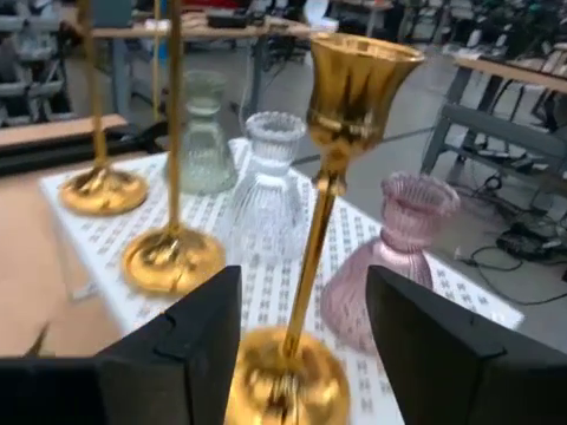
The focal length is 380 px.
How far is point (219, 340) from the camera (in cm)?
7.8
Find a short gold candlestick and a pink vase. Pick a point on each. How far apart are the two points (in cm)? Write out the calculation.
Short gold candlestick: at (291, 390), depth ~ 17.6 cm
Pink vase: at (422, 201), depth ~ 19.5 cm
Offset across the image ~ 11.1 cm
Depth offset = 19.5 - 17.6 = 1.9 cm
Distance = sqrt(offset across the image**2 + depth offset**2) = sqrt(11.1**2 + 1.9**2) = 11.3 cm
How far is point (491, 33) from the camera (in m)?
2.540
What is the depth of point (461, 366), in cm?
6.2
